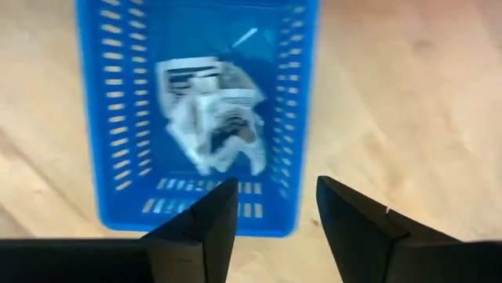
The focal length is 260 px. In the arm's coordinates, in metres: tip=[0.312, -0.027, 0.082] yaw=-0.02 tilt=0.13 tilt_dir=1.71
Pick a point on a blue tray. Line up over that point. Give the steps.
Blue tray: pixel (110, 118)
Spot straight below the gripper: (268, 144)
Gap right in the picture ≈ -0.091 m
Gap up in the picture ≈ 0.024 m
Picture right, in the arm's axes = (cos(yaw), sin(yaw)) = (cos(-0.02), sin(-0.02)) = (1.000, -0.020)
Picture up, in the arm's axes = (-sin(yaw), cos(yaw)) = (0.020, 1.000)
Move = gap right × picture right + gap up × picture up = -0.091 × (1.000, -0.020) + 0.024 × (0.020, 1.000) = (-0.091, 0.026) m
Goal = tip + move = (0.312, -0.027) + (-0.091, 0.026) = (0.221, -0.001) m
Length of the move = √((-0.091)² + 0.026²) = 0.095 m
Already lined up (within 0.02 m)? 0.095 ≥ 0.02, so no
